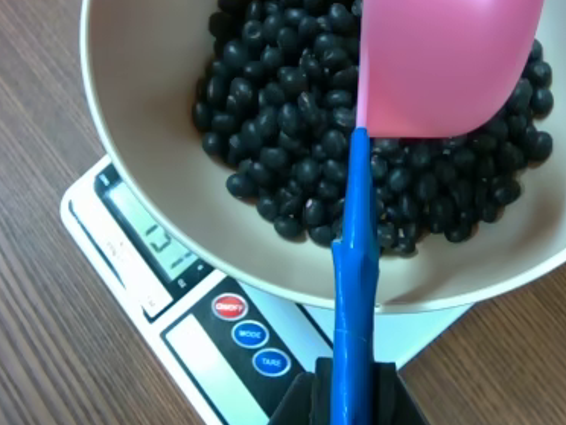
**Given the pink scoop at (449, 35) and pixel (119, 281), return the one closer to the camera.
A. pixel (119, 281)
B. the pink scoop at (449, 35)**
B

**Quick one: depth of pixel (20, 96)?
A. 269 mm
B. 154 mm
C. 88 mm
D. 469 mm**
A

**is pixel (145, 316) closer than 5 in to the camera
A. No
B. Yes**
A

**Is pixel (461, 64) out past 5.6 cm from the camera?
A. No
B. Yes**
B

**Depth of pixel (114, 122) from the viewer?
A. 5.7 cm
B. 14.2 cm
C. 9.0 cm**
B

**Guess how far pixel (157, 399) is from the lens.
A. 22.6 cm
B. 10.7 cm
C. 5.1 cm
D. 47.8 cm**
A

